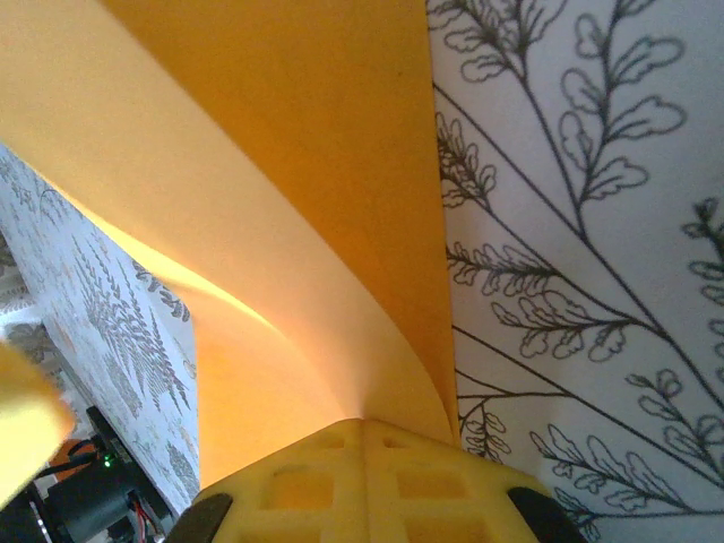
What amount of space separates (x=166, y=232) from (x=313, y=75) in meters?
0.059

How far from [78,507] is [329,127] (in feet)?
1.591

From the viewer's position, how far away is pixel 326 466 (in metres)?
0.070

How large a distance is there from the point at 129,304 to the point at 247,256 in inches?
5.58

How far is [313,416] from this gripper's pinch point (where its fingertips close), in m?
0.021

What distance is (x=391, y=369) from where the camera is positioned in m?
0.077

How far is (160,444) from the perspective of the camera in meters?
0.287

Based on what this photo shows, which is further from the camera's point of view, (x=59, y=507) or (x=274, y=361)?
(x=59, y=507)

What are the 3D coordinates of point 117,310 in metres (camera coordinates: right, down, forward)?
(-0.127, 0.020, 0.225)

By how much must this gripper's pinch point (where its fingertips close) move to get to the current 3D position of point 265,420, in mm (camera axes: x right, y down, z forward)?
(-30, 8, 35)

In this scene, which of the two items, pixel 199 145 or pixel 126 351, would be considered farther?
pixel 126 351

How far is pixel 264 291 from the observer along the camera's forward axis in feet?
0.298

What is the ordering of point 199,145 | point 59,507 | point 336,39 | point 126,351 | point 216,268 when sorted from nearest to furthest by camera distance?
point 336,39
point 199,145
point 216,268
point 126,351
point 59,507

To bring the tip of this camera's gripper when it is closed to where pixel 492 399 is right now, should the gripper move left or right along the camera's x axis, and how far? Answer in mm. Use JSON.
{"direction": "right", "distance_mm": 18}

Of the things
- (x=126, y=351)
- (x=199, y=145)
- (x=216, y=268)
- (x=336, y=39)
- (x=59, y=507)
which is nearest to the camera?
(x=336, y=39)

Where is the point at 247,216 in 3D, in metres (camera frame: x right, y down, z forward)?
(-0.022, -0.010, 0.080)

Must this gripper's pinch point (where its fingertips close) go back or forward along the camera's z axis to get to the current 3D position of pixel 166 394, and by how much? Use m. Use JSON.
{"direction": "forward", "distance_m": 0.123}

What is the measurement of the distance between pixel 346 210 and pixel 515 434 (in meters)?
0.042

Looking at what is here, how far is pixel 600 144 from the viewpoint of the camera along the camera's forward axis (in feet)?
0.139

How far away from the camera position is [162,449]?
0.292 metres

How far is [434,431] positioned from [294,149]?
2.09 inches

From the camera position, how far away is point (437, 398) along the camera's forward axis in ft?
0.240

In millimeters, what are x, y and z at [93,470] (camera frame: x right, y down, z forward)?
(-265, 194, 425)

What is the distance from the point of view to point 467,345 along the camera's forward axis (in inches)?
2.54

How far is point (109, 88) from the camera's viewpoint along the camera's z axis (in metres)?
0.083

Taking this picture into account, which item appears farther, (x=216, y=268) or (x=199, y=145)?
(x=216, y=268)

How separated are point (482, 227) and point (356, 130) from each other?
0.022m
